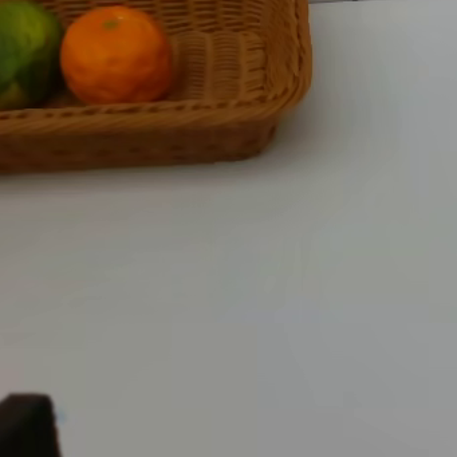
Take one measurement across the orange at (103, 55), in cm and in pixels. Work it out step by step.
Actual size ≈ 7.1 cm
Edges: (60, 57), (170, 52)
Size in pixels = √((170 - 60)² + (57 - 52)²) = 110 px
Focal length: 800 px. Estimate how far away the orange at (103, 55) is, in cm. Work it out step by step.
Distance from the camera = focal length × actual size / size in pixels = 800 × 7.1 / 110 = 51.6 cm
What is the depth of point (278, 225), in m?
0.506
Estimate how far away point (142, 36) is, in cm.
53.8
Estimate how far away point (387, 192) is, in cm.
52.3
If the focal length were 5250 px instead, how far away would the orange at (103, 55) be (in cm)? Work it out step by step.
Distance from the camera = focal length × actual size / size in pixels = 5250 × 7.1 / 110 = 338.9 cm
